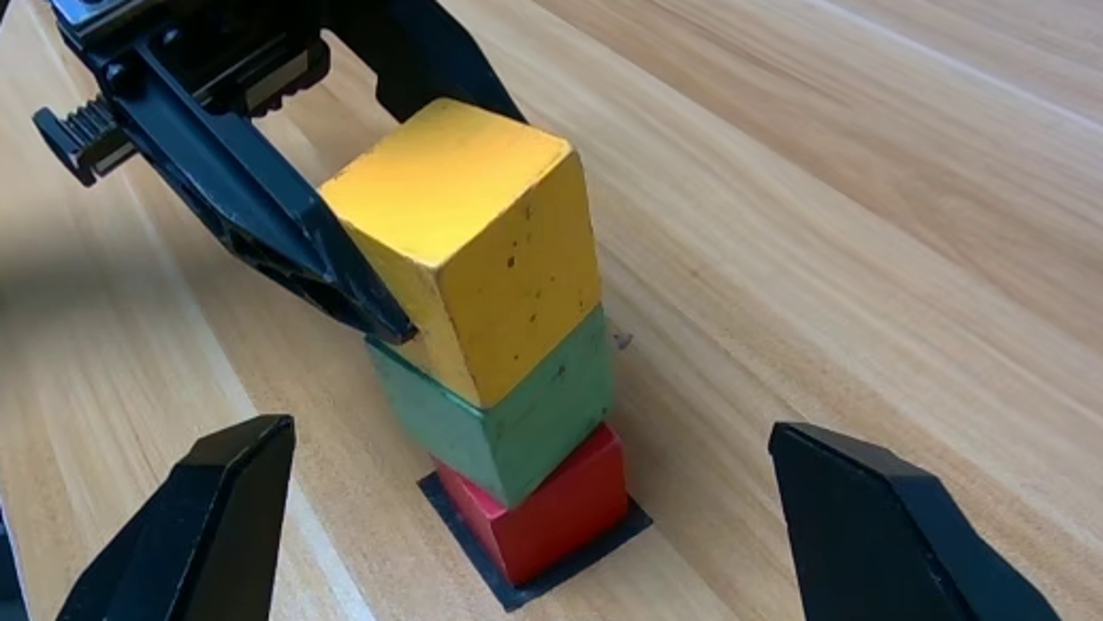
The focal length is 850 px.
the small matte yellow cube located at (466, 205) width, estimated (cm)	4.6
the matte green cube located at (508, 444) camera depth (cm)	20.3
